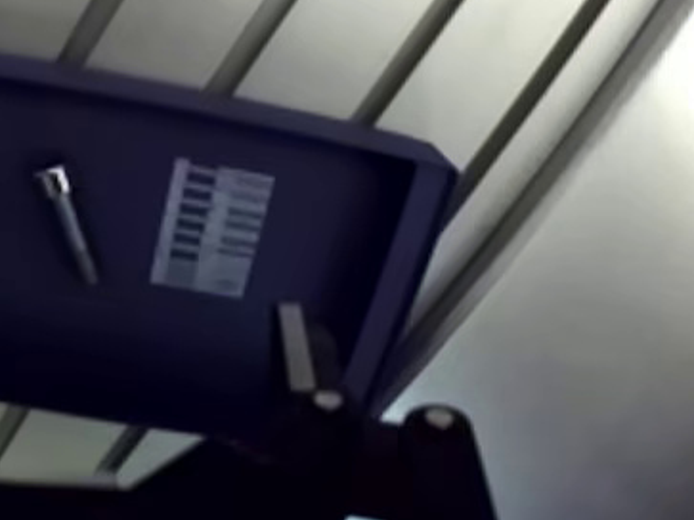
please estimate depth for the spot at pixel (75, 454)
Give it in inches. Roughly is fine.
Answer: About 12 inches from the camera.
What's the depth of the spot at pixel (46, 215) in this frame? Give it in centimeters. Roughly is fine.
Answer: The spot at pixel (46, 215) sits about 25 centimeters away.
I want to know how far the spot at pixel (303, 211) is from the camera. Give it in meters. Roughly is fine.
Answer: The depth is 0.27 meters.
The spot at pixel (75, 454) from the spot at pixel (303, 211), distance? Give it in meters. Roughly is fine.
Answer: 0.15 meters or so.
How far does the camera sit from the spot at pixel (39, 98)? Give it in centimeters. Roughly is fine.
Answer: Its depth is about 23 centimeters.
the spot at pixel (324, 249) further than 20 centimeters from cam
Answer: yes
